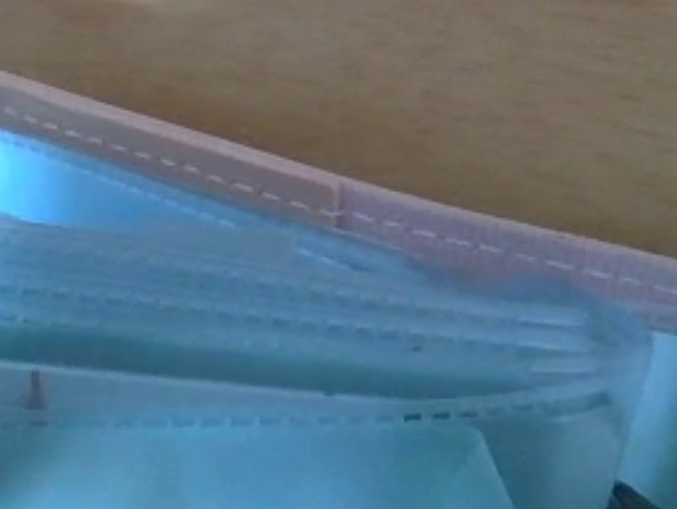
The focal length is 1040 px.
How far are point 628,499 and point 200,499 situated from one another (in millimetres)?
33

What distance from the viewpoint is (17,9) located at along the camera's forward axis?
118mm

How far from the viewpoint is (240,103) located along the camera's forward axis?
0.364 feet

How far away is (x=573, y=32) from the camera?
0.094 meters

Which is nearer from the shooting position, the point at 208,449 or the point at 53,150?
the point at 208,449

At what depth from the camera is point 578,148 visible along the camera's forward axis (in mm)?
99

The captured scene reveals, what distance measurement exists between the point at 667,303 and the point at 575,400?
17 millimetres

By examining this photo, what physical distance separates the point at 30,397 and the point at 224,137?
1.77 inches

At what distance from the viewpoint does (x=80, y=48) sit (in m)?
0.116

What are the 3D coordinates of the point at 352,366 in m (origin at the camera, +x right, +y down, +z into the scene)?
(0.001, 0.008, 0.080)

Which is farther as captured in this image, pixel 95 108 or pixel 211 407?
pixel 95 108

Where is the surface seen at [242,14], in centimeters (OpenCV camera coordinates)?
(-1.0, -2.5, 10.7)

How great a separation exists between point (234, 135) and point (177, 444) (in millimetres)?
44

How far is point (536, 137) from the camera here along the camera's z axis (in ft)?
0.327

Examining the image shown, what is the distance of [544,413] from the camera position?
0.083 metres

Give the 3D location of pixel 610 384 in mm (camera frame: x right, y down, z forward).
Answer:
(22, 10, 87)

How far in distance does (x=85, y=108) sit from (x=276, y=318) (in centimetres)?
5.2

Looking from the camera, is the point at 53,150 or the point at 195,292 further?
the point at 53,150

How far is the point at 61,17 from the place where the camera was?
11.6cm

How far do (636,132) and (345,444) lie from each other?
41 mm

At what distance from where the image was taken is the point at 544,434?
8.3 centimetres
